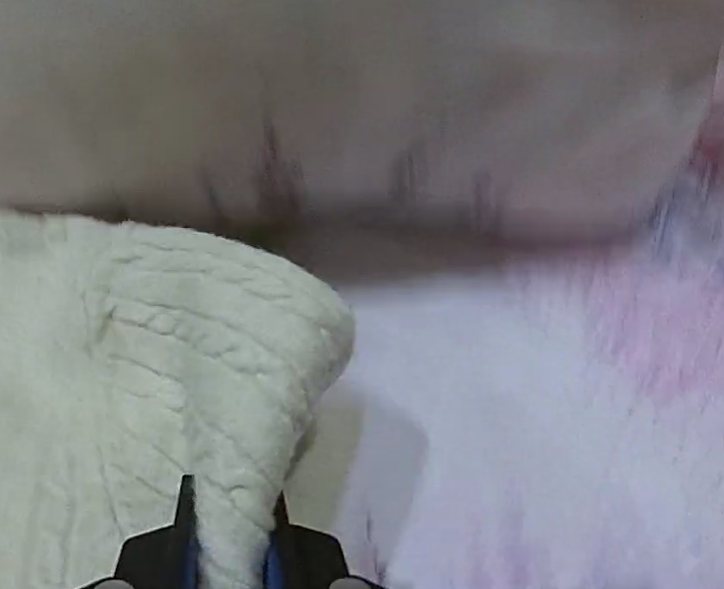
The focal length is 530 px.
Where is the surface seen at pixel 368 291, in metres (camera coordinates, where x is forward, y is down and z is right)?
(0.208, -0.001, 0.002)

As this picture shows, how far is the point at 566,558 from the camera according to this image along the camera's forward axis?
14.3 centimetres

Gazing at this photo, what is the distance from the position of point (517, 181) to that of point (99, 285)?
168mm

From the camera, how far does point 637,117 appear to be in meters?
0.191

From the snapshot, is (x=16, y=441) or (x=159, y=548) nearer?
(x=159, y=548)

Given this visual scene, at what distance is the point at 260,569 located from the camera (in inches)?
3.37

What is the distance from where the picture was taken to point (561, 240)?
243 millimetres

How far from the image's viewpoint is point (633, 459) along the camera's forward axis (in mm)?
169

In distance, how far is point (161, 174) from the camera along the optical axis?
0.176m

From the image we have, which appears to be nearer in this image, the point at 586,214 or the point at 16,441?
the point at 16,441

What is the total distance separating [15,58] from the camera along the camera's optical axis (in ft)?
0.402

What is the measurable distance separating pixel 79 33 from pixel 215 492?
0.129 m

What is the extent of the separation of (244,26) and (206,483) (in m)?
0.119

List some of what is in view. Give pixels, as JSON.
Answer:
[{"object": "cream cable-knit sweater", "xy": [29, 404]}]

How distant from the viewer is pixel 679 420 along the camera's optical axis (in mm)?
183

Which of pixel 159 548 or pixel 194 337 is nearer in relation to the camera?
pixel 159 548

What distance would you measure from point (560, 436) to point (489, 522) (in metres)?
0.043

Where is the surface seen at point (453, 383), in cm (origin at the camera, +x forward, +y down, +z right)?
(18.3, 3.0, 3.3)
